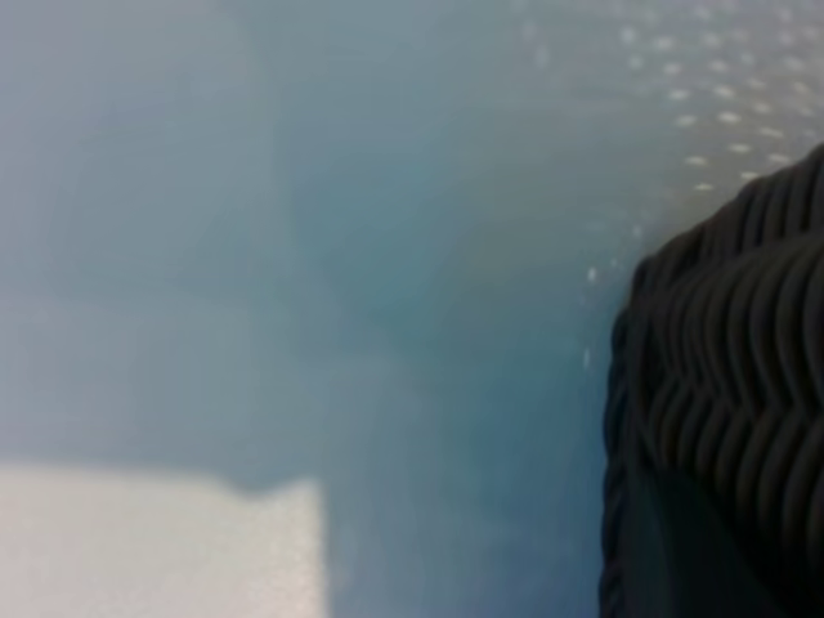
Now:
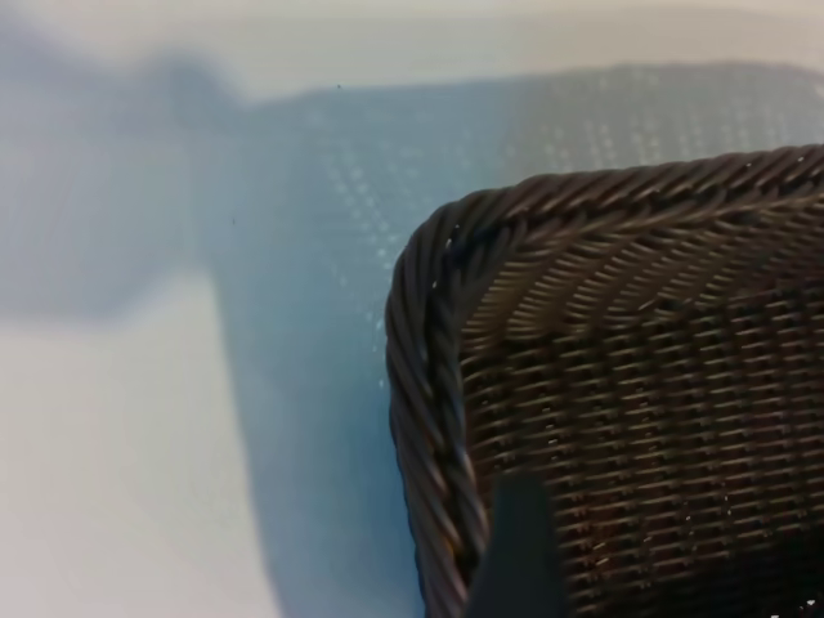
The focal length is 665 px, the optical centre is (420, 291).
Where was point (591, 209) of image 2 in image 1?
moved
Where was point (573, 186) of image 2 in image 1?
moved
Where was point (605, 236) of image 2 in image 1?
moved
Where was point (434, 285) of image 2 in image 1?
moved
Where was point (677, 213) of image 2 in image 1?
moved
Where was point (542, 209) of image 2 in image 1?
moved
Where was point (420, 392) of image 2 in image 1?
moved
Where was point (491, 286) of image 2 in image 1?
moved
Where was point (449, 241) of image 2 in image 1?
moved
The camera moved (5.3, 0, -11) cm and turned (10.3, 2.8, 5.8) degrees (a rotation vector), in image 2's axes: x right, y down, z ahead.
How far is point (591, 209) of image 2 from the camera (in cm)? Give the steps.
Same point in image 1: it moved, so can't triangulate
Depth by eye ≈ 10.6 cm
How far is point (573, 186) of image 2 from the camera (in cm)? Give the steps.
Same point in image 1: it moved, so can't triangulate
Depth by eye ≈ 10.6 cm
